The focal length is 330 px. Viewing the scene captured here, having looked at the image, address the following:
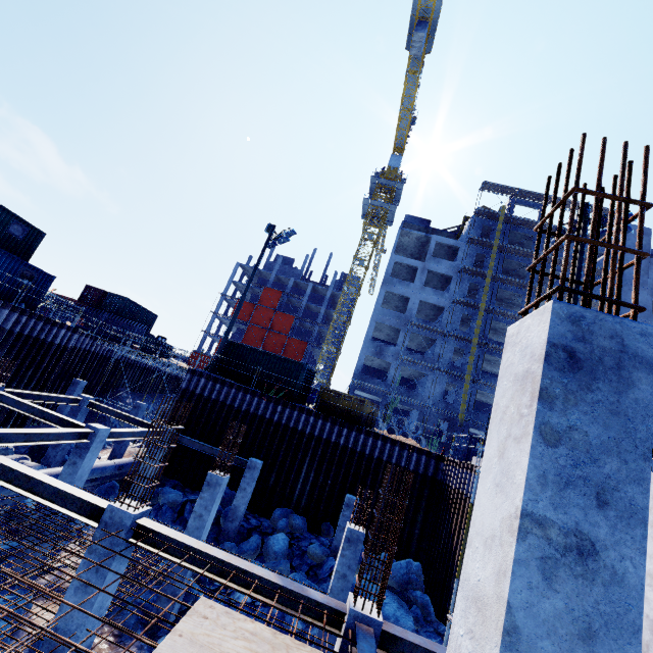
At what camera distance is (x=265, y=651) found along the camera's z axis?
13.9 ft

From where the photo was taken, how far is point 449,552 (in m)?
13.8

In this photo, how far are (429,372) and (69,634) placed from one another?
107ft

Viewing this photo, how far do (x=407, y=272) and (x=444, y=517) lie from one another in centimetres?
3100

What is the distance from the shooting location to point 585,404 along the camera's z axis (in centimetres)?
185

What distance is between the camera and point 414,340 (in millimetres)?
40094

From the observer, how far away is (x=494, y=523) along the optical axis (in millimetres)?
1934

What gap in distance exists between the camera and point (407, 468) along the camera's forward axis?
17.8 meters

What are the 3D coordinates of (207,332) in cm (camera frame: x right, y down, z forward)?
(-2220, 105, 6097)

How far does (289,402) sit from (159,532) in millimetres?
12783

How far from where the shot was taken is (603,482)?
1732 mm

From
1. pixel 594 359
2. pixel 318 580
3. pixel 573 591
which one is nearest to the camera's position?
pixel 573 591

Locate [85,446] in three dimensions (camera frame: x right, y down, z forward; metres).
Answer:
(-8.65, 4.30, 11.70)

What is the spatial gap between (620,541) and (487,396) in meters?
40.4

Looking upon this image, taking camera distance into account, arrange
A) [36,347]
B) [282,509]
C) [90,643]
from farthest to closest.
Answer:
[36,347] > [282,509] > [90,643]

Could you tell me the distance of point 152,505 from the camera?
639 inches

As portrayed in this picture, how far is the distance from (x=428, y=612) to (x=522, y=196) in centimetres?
4341

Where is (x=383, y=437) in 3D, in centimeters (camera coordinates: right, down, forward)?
(318, 621, 1831)

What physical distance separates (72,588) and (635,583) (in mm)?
8467

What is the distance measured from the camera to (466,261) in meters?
38.4

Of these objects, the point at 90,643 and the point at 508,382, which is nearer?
the point at 508,382

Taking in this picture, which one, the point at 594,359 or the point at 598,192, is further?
the point at 598,192

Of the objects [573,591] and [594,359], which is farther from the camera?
[594,359]
